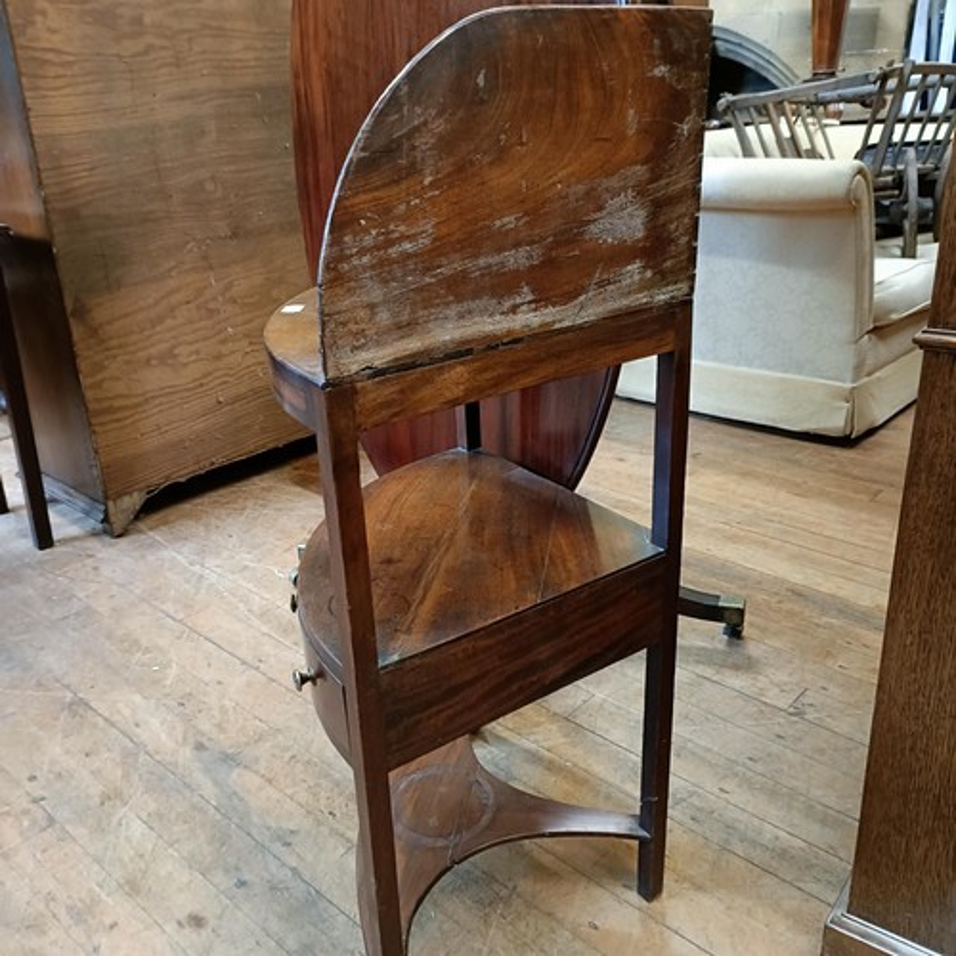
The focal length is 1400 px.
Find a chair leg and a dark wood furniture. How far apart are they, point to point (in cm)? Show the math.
Chair leg: at (656, 765), depth ≈ 179.5 cm
Dark wood furniture: at (473, 314), depth ≈ 142.7 cm
Offset in the image plane ≈ 58.3 cm
Depth offset = 179.5 - 142.7 = 36.8 cm
Distance = √(offset in the image plane² + depth offset²) = √(58.3² + 36.8²) = 68.9 cm
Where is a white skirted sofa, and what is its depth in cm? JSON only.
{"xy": [798, 299], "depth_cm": 336.4}
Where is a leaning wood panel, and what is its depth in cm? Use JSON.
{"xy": [515, 192], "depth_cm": 141.0}
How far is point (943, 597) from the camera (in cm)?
153.7
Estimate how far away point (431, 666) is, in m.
1.513
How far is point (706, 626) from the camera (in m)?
2.516
